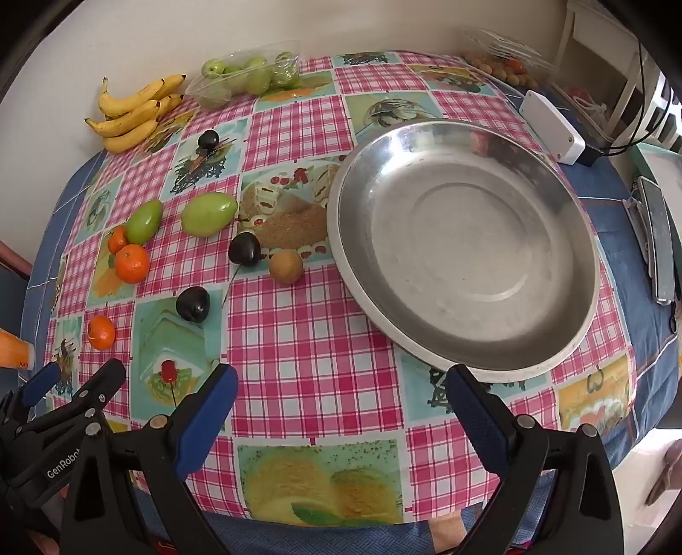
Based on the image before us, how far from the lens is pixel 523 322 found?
6.52 inches

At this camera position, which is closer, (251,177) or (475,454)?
(475,454)

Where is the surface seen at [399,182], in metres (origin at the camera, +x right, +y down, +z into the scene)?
(0.054, -0.100, 0.218)

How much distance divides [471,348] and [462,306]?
0.107ft

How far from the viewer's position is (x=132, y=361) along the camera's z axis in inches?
7.58

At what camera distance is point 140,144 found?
0.337 meters

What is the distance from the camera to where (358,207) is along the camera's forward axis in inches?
7.89

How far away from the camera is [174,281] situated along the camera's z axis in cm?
21.5

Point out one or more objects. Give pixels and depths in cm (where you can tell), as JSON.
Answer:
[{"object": "white box", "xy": [552, 126]}, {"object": "round steel bowl", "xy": [426, 179], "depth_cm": 21.7}]

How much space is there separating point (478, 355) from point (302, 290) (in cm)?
13.6

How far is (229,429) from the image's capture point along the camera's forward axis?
165 mm

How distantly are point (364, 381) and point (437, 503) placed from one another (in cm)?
10.9

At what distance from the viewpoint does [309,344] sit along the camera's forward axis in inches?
7.17

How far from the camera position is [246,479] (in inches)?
5.85

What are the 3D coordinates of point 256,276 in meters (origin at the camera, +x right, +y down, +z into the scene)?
(-0.068, -0.014, 0.206)

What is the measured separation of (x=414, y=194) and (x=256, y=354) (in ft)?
0.614

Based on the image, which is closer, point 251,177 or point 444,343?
point 444,343

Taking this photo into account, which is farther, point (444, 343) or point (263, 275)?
point (263, 275)
